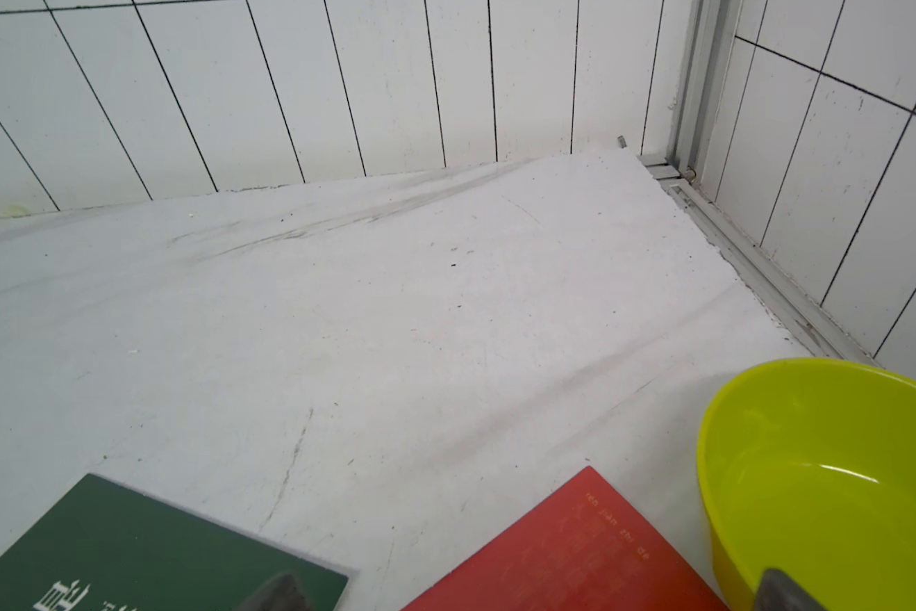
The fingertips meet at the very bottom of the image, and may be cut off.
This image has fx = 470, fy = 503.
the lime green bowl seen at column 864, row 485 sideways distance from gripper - Right by 5 in
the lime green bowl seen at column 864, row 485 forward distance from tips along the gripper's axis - 3 in
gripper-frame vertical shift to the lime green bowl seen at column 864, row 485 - Down by 2 in
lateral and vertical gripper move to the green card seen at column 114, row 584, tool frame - Left by 6 in, down by 3 in
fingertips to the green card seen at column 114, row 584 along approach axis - 2 in
